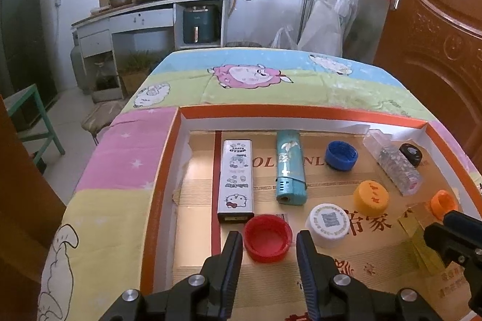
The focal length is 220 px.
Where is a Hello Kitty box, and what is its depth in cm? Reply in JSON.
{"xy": [235, 180], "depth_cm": 16.2}
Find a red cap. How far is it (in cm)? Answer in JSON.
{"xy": [267, 240], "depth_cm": 14.0}
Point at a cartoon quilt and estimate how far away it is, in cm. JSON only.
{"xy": [236, 77], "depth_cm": 31.6}
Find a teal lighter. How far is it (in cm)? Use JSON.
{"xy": [289, 173], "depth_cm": 17.0}
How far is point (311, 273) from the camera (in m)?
0.09
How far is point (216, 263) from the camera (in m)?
0.09
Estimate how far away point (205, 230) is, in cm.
14.5
